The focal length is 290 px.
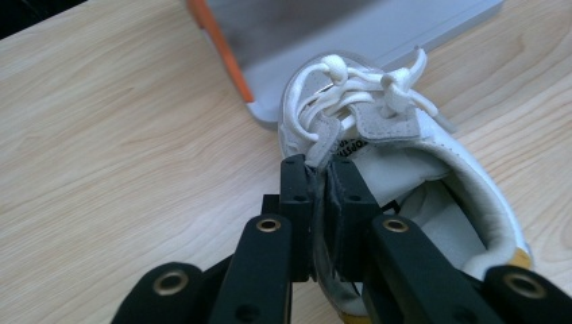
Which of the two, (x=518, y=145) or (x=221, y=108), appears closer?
(x=518, y=145)

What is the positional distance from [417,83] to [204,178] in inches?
7.12

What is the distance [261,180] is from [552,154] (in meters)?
0.194

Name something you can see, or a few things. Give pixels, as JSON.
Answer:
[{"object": "white laces", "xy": [351, 87]}]

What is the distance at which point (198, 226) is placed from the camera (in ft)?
0.672

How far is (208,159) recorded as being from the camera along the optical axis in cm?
22.7

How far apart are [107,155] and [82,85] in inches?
3.81

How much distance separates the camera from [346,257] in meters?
0.080

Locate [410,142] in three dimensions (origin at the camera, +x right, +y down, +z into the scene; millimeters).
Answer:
(44, -7, 104)

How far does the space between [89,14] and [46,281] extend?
297 mm

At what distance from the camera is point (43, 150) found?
256 mm

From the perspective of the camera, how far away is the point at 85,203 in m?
0.226

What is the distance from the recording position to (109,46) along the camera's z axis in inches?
12.10

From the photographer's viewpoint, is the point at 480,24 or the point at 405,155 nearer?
the point at 405,155

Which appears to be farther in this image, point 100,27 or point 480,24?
point 100,27

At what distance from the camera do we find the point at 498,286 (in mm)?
55

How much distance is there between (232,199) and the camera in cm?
21.0

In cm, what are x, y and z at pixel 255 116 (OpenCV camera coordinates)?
(-2.3, -3.5, 22.4)
